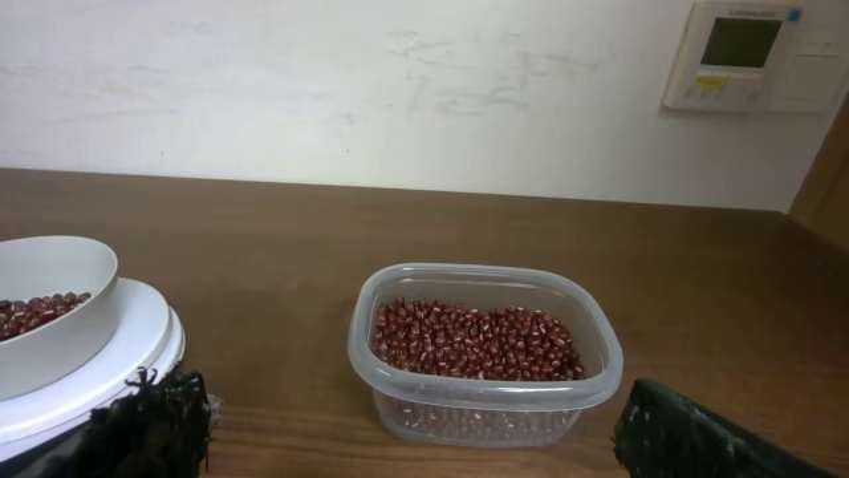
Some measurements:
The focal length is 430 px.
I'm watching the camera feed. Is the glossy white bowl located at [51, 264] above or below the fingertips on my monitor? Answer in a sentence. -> In the photo, the glossy white bowl located at [51, 264] is above the fingertips.
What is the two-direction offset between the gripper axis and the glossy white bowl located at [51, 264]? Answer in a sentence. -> The in-plane displacement from the gripper axis to the glossy white bowl located at [51, 264] amounts to 0.260 m to the left and 0.070 m down.
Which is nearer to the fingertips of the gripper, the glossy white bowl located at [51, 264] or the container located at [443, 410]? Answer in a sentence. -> Between the glossy white bowl and the container located at [443, 410], my fingertips are closest to the container.
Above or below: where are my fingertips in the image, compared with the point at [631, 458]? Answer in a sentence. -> In the image, the fingertips are above the point at [631, 458].
